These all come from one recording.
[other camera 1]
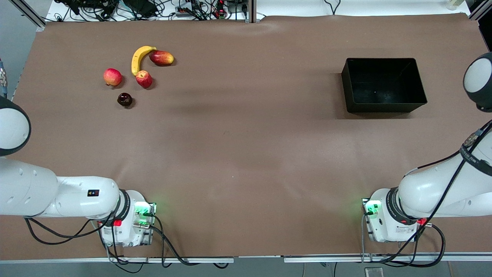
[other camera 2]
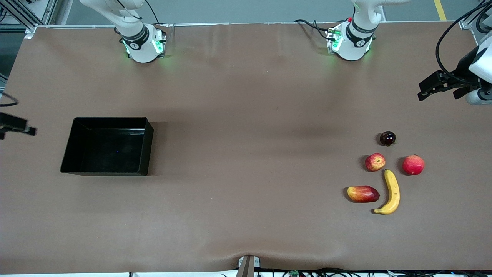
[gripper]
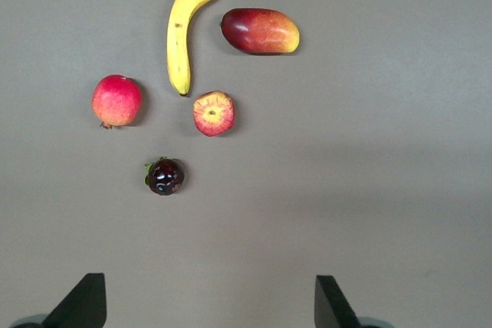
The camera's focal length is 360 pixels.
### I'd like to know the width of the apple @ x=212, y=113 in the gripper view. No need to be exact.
about 6 cm

